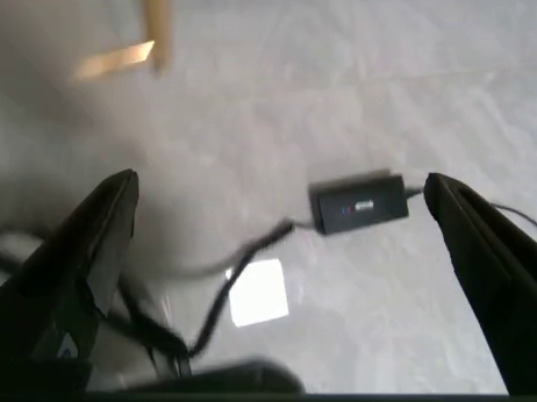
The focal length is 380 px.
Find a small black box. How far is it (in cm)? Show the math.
Position in the image: (357, 202)
Endpoints: (313, 211), (404, 193)
Size in pixels = √((404 − 313)² + (211 − 193)²) = 93 px
Actual size ≈ 20.8 cm
Depth = focal length × actual size ÷ size in pixels = 380 × 20.8 ÷ 93 = 85.0 cm
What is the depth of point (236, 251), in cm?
80.2
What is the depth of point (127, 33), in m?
0.74
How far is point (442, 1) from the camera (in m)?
0.87
